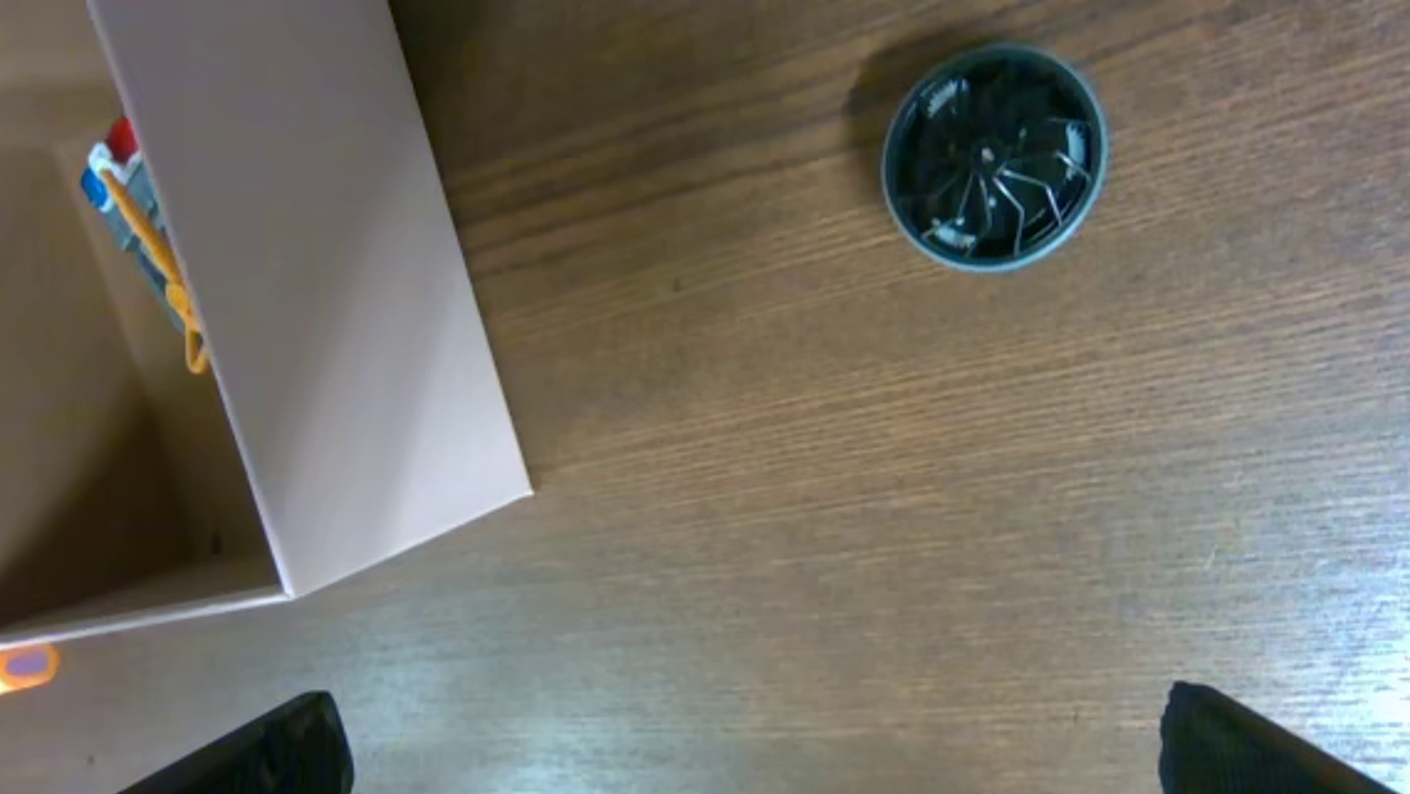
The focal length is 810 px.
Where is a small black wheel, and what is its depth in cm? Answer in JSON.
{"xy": [995, 149], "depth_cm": 18.9}
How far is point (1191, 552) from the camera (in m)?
0.22
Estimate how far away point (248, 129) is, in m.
0.21
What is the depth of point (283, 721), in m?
0.09
